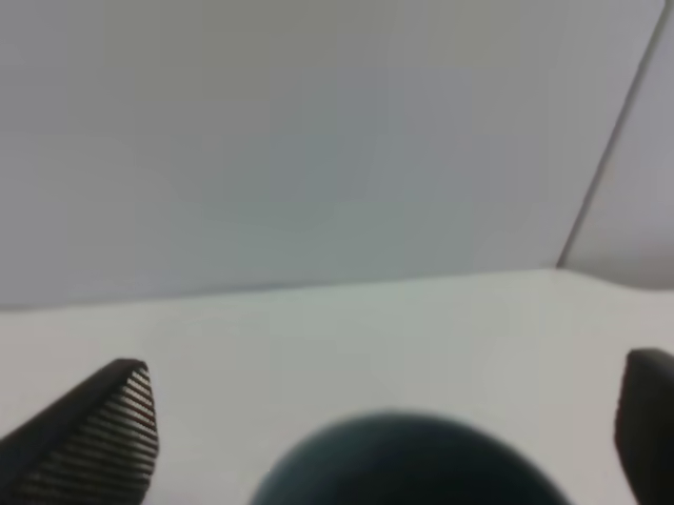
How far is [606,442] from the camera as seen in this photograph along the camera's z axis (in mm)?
245

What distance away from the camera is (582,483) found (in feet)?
0.749
